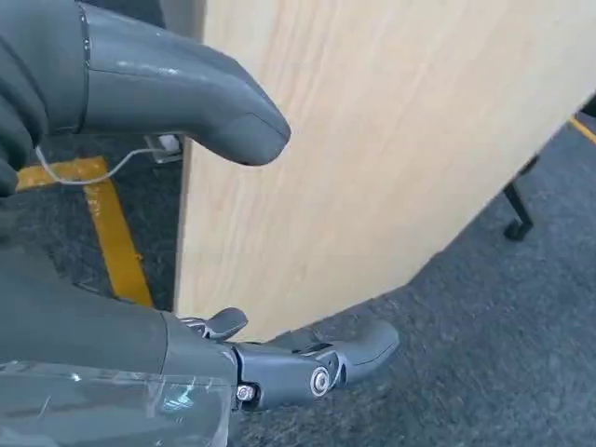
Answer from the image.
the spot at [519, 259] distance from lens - 104.4 centimeters
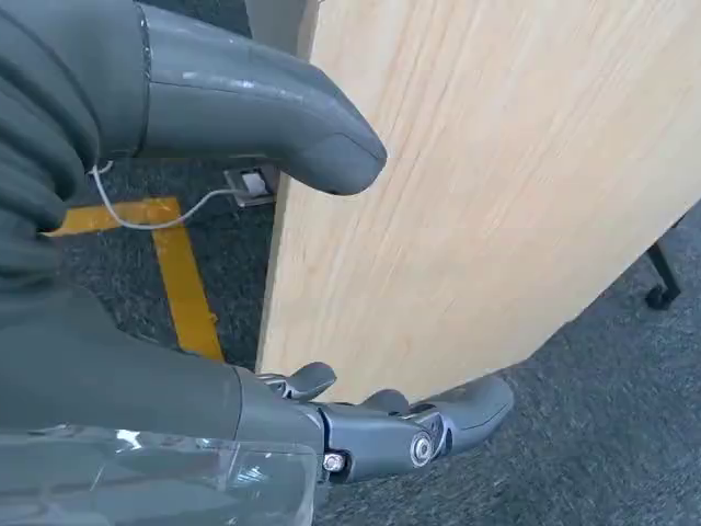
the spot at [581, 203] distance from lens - 44.4 centimeters
